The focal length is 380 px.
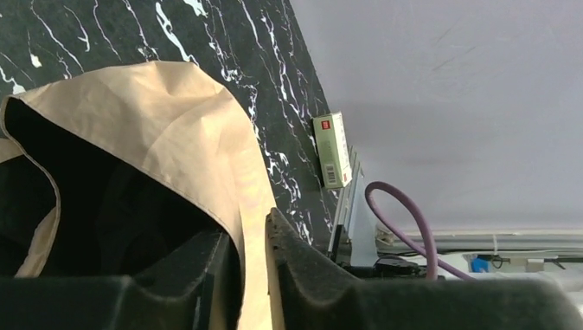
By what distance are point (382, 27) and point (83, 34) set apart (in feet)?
1.527

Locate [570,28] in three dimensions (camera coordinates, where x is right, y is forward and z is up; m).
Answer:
(0.372, 0.534, 0.183)

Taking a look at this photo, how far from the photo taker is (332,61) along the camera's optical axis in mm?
635

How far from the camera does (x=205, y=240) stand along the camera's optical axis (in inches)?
3.84

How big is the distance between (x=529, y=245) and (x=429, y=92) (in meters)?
0.436

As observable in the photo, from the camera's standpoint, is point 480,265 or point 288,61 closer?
point 288,61

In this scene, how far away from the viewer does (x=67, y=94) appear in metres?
0.130

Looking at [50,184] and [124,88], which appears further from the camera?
[50,184]

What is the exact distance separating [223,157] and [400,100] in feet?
1.899

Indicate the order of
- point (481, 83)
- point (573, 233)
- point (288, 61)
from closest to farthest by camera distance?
point (288, 61) < point (481, 83) < point (573, 233)

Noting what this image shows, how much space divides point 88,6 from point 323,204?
1.450 feet

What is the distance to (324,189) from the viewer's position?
23.70 inches

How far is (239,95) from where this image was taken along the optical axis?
386 millimetres

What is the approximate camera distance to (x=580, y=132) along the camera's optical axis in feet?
2.127

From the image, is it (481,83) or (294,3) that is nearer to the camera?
(294,3)

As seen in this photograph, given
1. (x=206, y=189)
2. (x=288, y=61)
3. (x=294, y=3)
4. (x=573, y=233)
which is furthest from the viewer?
(x=573, y=233)

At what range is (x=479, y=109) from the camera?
652 millimetres

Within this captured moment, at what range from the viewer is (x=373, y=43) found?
1.968 feet

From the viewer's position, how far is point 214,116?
13.6cm

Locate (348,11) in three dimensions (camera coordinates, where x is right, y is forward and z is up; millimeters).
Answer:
(84, 570, 230)

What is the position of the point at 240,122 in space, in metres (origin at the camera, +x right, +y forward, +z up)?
(-0.021, 0.151, 0.017)

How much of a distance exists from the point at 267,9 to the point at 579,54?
0.440 metres

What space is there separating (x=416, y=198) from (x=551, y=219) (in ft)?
0.855
